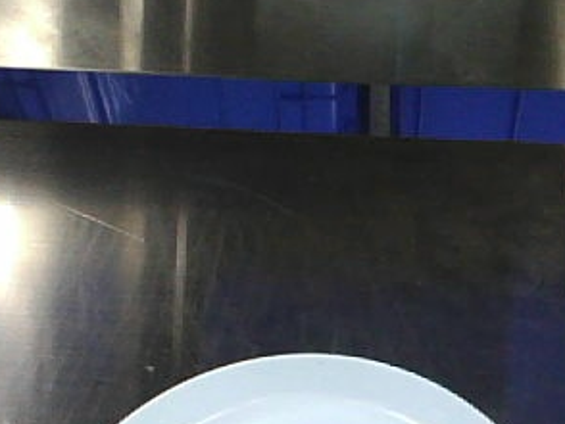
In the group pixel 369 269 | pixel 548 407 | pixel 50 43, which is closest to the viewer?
pixel 548 407

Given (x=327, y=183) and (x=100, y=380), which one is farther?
(x=327, y=183)

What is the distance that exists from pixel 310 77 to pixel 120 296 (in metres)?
0.135

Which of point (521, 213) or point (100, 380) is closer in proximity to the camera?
point (100, 380)

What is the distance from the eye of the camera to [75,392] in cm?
38.8

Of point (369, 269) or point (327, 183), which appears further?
point (327, 183)

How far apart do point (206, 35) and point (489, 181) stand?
0.151 meters

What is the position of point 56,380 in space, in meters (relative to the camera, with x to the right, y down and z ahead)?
(-0.092, 0.069, 0.392)

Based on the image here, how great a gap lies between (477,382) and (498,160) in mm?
136

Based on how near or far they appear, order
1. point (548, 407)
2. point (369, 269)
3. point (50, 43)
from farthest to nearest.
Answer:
point (50, 43) > point (369, 269) > point (548, 407)

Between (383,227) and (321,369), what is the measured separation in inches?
3.91

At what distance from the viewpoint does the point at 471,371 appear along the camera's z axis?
1.261 ft

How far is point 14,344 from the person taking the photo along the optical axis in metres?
0.407

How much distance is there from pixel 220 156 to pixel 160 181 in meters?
0.033

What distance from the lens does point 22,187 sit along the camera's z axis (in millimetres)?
474

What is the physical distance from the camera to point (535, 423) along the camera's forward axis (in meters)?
0.365

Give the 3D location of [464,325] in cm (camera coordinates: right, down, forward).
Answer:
(7.8, 4.8, 40.1)

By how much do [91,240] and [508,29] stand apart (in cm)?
21.2

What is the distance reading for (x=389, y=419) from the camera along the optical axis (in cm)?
36.0

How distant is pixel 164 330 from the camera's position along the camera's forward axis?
1.337 ft

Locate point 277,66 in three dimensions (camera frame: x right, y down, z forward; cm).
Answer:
(-0.2, -6.8, 45.1)

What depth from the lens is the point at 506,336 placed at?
39.5cm

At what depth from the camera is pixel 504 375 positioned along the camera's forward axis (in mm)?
382
